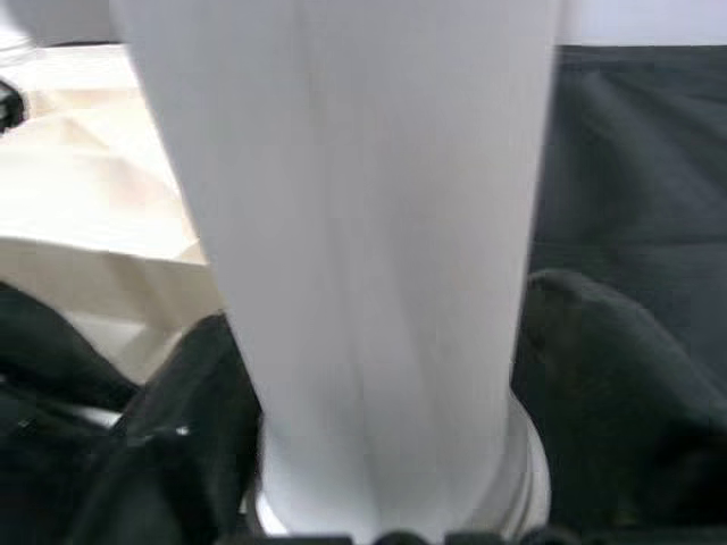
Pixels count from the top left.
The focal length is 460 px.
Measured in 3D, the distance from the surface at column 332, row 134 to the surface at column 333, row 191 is 0.6cm.
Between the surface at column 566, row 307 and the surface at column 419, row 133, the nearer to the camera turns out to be the surface at column 419, row 133.
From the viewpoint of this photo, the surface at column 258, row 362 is 6.3cm away.
